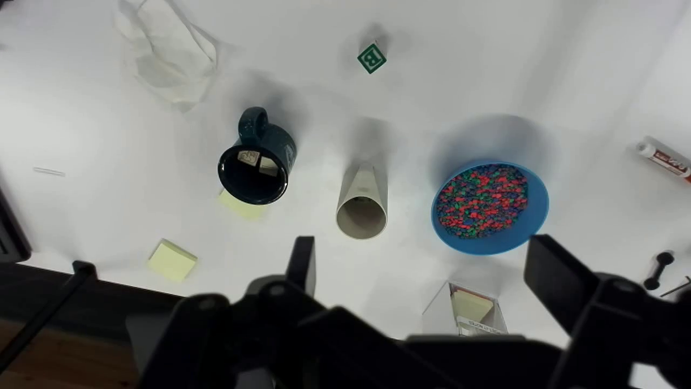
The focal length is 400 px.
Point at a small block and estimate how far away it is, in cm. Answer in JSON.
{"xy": [171, 261], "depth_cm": 82.1}
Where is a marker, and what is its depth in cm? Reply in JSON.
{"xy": [658, 155], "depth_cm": 58.6}
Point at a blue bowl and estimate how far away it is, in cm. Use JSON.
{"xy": [509, 238], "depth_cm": 64.6}
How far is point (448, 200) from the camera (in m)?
0.658
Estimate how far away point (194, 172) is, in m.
0.708
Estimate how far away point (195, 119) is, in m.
0.652
